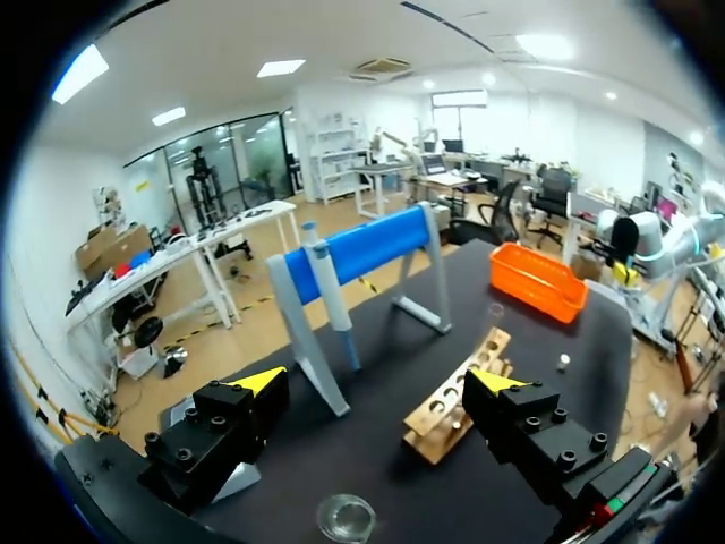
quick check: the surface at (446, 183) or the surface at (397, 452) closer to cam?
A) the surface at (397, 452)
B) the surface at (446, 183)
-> A) the surface at (397, 452)
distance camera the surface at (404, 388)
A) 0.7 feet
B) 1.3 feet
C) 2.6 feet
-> B) 1.3 feet
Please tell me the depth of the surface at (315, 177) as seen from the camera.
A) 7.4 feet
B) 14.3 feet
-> B) 14.3 feet
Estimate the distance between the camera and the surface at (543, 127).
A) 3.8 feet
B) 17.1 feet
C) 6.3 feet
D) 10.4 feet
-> D) 10.4 feet
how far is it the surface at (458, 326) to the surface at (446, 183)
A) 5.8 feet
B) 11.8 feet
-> A) 5.8 feet
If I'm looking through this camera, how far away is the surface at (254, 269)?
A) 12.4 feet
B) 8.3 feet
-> B) 8.3 feet
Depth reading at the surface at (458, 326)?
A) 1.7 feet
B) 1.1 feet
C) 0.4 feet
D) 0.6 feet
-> A) 1.7 feet
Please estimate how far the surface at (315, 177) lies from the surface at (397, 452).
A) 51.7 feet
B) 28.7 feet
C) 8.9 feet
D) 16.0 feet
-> D) 16.0 feet
